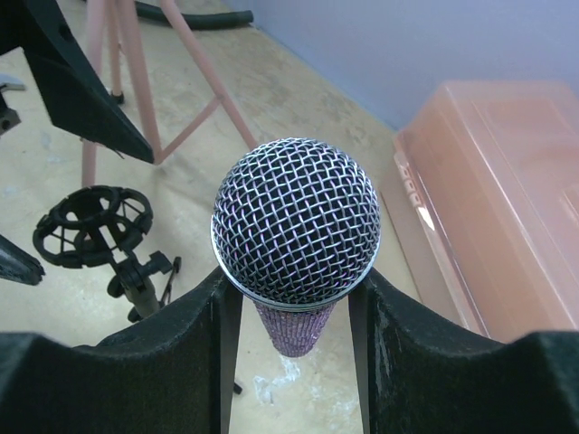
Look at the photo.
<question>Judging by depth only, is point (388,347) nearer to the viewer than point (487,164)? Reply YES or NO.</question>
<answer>YES</answer>
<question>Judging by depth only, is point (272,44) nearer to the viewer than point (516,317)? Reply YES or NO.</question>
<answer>NO</answer>
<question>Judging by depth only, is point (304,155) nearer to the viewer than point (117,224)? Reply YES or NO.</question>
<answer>YES</answer>
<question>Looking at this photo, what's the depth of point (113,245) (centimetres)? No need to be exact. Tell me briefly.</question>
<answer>33 centimeters or so.</answer>
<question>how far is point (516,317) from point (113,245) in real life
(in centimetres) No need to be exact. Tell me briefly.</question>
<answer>Estimated: 37 centimeters.</answer>
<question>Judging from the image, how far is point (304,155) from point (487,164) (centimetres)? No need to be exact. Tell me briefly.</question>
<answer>The distance is about 35 centimeters.</answer>
